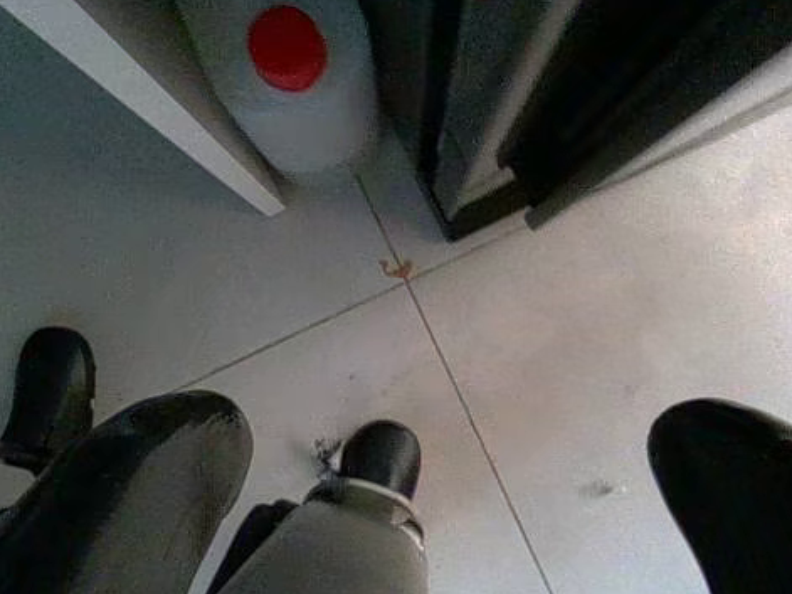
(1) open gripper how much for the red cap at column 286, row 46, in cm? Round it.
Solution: 5 cm
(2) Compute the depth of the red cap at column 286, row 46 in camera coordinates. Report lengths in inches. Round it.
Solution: 15 in
